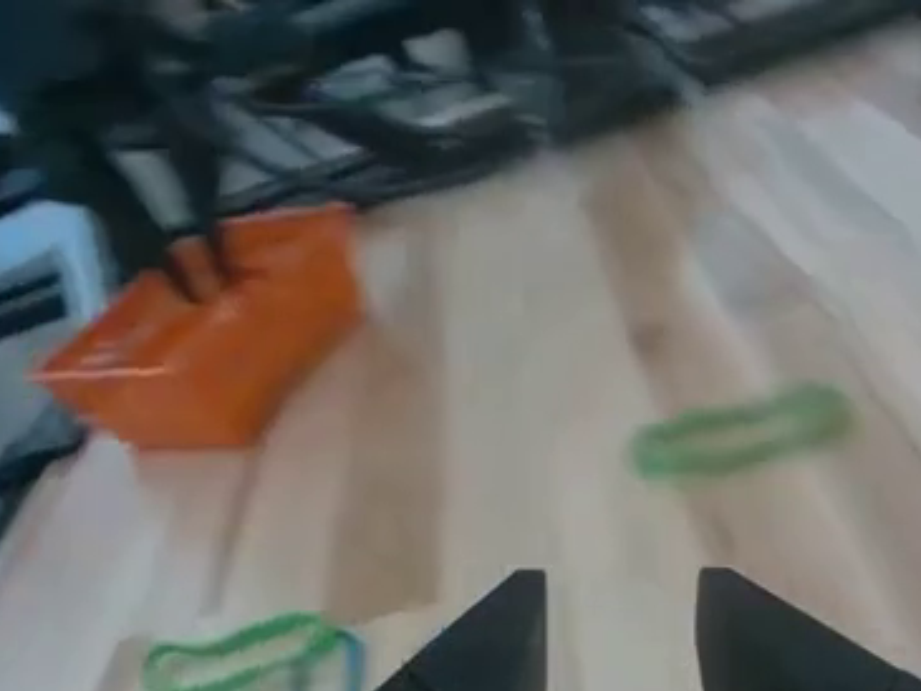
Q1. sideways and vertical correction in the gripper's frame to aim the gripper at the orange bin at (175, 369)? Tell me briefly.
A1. Shift 170 mm left and 31 mm down.

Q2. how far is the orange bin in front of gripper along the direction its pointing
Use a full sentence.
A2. The forward distance from the fingertips along the approach axis to the orange bin is 246 mm.

